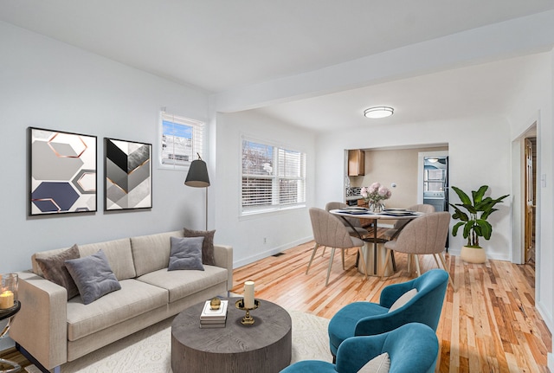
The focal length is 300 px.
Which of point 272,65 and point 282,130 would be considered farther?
point 282,130

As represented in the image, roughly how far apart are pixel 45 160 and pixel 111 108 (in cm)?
82

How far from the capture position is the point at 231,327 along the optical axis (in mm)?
2111

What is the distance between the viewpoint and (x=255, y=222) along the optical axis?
5086 millimetres

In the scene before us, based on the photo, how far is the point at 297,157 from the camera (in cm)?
651

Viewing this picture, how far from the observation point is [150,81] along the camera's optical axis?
3.50 m

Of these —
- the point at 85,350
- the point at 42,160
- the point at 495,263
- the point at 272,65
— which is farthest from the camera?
the point at 495,263

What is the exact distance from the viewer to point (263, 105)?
150 inches

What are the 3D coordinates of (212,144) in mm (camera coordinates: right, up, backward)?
(-903, 594, -4242)

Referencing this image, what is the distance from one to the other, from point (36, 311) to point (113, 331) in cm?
53

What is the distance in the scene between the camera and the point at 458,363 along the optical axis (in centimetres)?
222

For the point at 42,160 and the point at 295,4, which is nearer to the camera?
the point at 295,4

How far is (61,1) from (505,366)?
4.09 metres

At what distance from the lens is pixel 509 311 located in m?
3.11

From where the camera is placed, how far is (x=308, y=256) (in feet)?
17.8

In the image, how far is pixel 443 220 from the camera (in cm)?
368

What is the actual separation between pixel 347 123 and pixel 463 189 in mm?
2455

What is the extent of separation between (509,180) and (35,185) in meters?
6.52

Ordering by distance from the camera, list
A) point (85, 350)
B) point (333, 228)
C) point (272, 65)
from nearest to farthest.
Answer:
point (85, 350) → point (272, 65) → point (333, 228)

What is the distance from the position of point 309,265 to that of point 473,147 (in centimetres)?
375

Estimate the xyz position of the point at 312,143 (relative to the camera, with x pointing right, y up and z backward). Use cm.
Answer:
(83, 100, -702)

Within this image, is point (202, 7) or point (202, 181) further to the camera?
point (202, 181)

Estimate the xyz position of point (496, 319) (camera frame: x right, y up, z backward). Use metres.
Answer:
(2.13, -1.29, -2.94)
